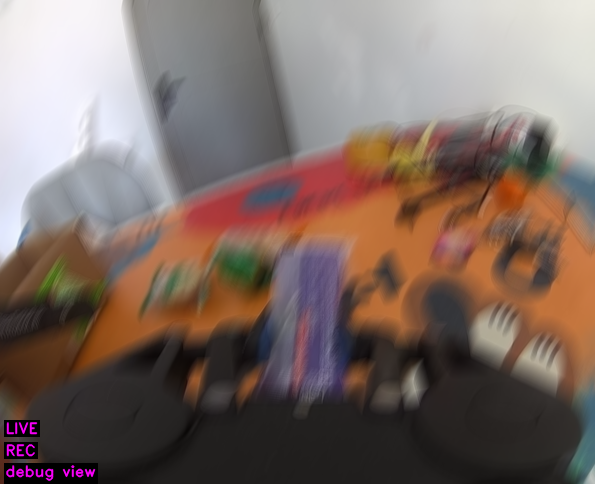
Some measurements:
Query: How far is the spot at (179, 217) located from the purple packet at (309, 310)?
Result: That's roughly 405 millimeters.
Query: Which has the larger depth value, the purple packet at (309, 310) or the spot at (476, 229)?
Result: Looks like the spot at (476, 229).
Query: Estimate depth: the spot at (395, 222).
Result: Looks like 315 millimeters.
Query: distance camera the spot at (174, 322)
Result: It's roughly 248 millimeters from the lens.
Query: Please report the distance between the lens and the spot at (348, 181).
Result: I'd estimate 439 millimeters.
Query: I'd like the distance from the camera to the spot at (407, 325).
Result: Close to 198 millimeters.
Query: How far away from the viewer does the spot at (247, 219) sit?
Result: About 400 millimeters from the camera.
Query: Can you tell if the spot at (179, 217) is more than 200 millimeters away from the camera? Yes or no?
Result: yes
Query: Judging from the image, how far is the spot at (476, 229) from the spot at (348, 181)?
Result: About 220 millimeters, straight-line.
